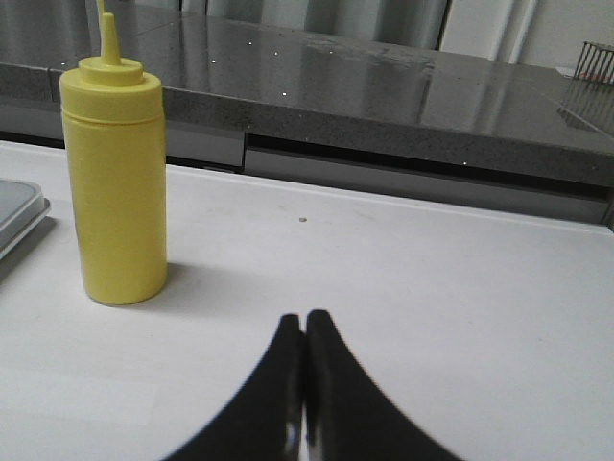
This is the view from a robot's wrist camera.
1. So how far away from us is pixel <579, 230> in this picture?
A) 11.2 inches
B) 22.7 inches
B) 22.7 inches
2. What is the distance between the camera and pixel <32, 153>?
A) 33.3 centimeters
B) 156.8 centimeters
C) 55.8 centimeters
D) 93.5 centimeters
C) 55.8 centimeters
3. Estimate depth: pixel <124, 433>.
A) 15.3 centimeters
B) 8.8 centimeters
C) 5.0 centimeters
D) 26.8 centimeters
D) 26.8 centimeters
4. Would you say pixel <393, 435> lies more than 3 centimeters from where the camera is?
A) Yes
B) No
A) Yes
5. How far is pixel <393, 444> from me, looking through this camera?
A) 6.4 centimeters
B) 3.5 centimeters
A) 6.4 centimeters
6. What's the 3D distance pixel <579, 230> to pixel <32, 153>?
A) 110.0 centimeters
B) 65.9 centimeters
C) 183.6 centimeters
B) 65.9 centimeters
